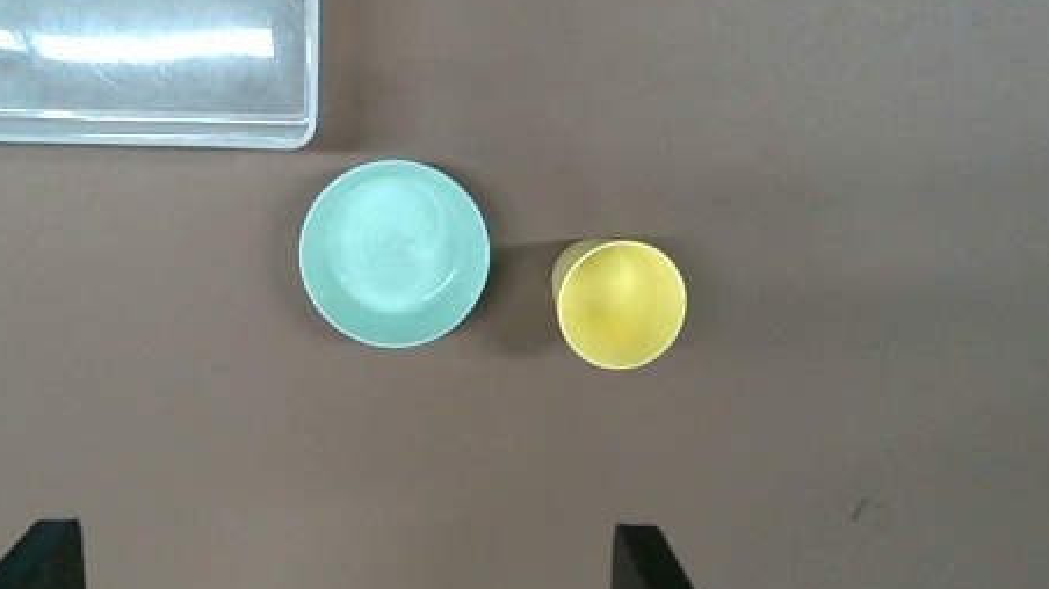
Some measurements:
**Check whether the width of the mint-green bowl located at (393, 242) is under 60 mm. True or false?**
False

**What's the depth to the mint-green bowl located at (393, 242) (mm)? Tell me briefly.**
The mint-green bowl located at (393, 242) is at a depth of 612 mm.

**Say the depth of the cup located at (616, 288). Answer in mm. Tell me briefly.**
The cup located at (616, 288) has a depth from the camera of 579 mm.

